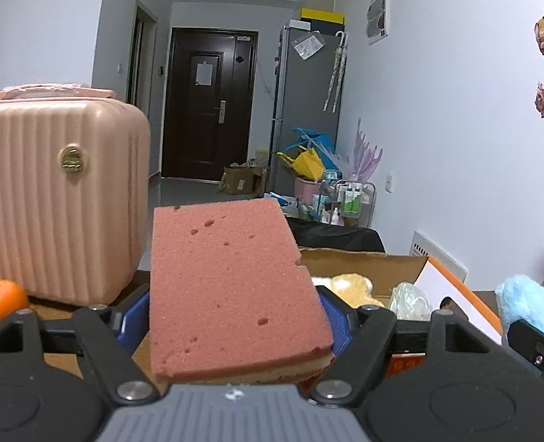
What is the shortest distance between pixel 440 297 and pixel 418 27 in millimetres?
1504

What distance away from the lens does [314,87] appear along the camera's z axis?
2.746m

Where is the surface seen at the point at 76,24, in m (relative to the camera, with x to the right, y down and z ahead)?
(-1.469, -1.513, 1.976)

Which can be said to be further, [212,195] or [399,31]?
[212,195]

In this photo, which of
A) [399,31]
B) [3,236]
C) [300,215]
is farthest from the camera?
[300,215]

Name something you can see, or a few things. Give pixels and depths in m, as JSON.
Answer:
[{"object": "pink sponge", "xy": [233, 290], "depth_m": 0.132}, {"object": "box", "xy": [365, 258], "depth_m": 0.461}, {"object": "pink ribbed suitcase", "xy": [33, 204], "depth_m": 0.290}, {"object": "yellow plush", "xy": [354, 288], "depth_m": 0.381}]

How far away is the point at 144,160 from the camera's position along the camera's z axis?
393mm

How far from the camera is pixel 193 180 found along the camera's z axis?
4.565m

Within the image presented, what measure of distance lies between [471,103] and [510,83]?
8.90 inches

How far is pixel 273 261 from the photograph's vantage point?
0.147 m

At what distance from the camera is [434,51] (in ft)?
4.106

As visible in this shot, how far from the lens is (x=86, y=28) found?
2.002 m

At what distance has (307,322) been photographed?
12.2 cm

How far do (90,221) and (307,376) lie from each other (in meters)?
0.272

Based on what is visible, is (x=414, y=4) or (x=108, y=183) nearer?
(x=108, y=183)

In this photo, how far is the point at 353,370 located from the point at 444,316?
46mm

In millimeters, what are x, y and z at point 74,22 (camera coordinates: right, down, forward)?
(-1481, -1529, 1968)

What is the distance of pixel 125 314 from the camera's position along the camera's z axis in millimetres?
106
